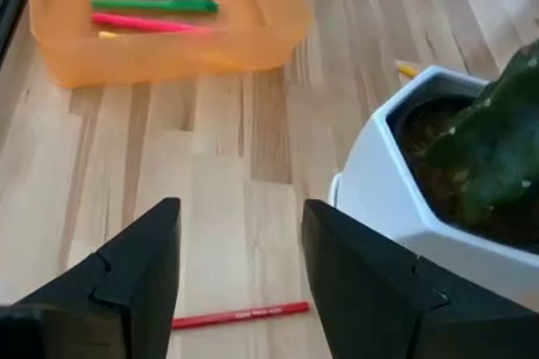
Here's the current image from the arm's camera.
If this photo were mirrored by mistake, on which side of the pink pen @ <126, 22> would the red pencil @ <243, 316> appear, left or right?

left

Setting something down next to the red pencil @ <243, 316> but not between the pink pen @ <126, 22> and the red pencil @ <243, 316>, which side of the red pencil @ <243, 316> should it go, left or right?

right

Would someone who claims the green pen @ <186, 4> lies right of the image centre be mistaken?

yes

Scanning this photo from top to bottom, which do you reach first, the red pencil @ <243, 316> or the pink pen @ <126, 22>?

the pink pen

